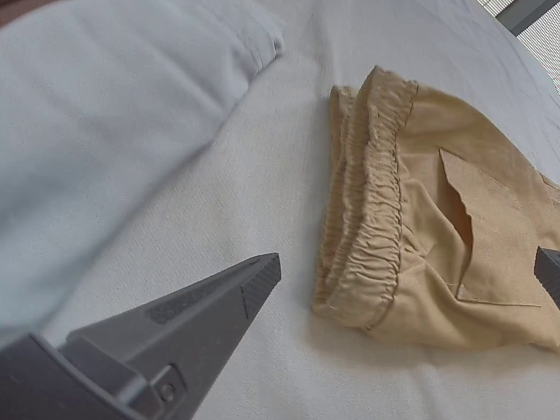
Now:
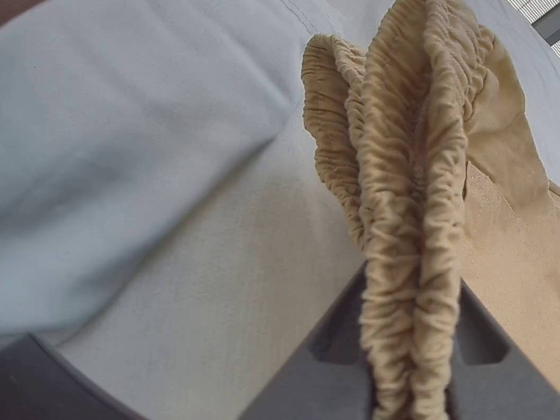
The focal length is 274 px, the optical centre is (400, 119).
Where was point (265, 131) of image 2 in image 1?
[197, 137]
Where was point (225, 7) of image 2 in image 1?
[154, 23]
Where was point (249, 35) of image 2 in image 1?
[177, 47]
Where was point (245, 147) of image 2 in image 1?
[179, 153]
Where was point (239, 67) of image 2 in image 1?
[168, 79]
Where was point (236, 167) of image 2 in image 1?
[173, 173]
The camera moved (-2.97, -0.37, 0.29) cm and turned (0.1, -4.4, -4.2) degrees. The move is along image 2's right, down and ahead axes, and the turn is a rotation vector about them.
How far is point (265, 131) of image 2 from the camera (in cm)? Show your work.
Match in image 1: (197, 137)
Lens distortion: too large to triangulate
Depth ~ 13.1 cm
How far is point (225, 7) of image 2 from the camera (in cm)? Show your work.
Match in image 1: (154, 23)
Lens distortion: too large to triangulate
Depth ~ 11.4 cm
